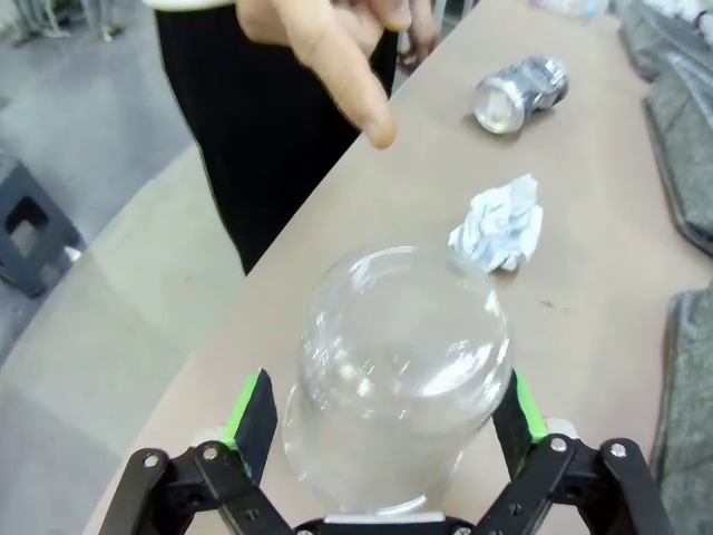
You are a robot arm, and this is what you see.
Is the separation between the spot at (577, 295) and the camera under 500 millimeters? yes
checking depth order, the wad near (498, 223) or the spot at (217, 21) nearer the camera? wad near (498, 223)
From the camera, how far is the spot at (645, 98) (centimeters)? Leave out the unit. 41.1
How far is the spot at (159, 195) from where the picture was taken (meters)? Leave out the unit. 1.486
